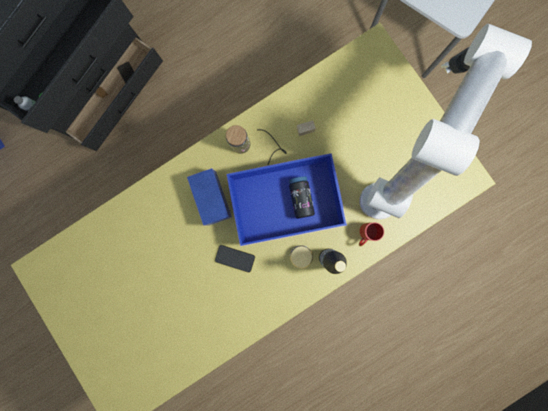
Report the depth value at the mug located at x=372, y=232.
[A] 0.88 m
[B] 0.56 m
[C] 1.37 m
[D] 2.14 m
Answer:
C
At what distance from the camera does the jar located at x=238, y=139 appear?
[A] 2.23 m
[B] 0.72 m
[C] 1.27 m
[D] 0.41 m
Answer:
C
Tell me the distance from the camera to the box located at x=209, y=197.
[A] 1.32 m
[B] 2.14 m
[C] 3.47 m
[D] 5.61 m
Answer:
A
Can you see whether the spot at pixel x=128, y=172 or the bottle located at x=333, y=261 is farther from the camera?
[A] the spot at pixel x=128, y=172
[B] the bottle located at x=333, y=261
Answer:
A
